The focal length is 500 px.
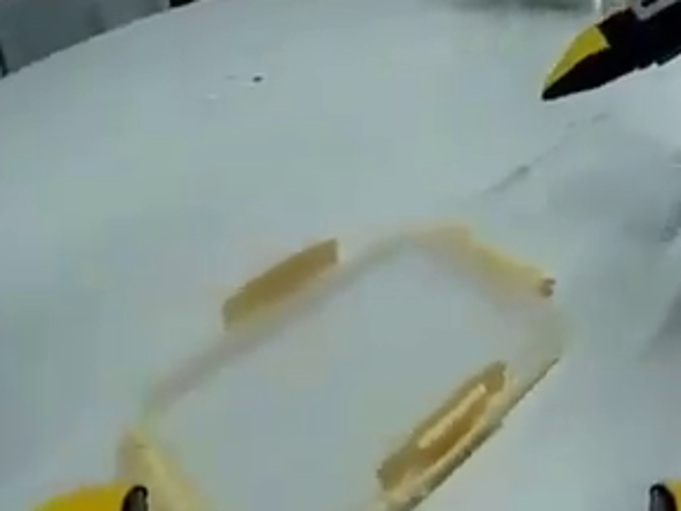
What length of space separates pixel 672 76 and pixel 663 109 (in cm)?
12.0

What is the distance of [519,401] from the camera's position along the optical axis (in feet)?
0.60

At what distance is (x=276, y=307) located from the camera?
0.22m

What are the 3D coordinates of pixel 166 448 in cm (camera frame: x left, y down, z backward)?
(7.4, 7.8, -18.6)

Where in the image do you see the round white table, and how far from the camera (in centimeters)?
(151, 206), 32.6 centimeters

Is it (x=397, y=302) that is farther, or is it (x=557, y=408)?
(x=397, y=302)

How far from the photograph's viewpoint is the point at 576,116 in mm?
368

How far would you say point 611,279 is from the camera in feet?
0.75

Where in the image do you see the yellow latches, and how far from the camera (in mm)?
(439, 429), 149 mm

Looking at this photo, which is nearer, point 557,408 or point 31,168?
point 557,408

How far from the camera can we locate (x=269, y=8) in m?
0.77

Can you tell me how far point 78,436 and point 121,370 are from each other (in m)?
0.04

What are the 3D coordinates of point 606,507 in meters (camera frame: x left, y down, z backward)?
(-0.091, 0.092, -0.143)

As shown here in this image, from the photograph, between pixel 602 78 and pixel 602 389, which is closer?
pixel 602 389

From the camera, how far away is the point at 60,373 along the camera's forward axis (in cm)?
22.2

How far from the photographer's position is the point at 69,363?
0.743 feet

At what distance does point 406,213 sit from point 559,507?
18.4 centimetres

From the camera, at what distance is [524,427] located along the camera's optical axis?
176 millimetres

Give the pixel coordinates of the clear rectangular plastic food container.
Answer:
[352,406]

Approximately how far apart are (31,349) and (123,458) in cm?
10.2
